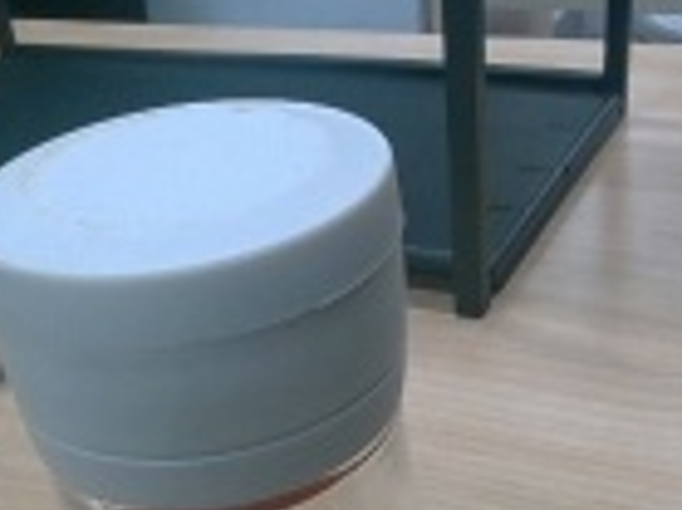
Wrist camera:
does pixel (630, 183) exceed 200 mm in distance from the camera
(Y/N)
Y
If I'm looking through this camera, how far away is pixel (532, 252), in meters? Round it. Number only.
0.42
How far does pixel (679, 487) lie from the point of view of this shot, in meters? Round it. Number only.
0.29
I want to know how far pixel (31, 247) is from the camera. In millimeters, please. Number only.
125
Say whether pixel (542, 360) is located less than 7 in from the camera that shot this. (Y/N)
N
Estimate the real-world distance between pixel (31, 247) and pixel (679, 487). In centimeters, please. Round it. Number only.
22
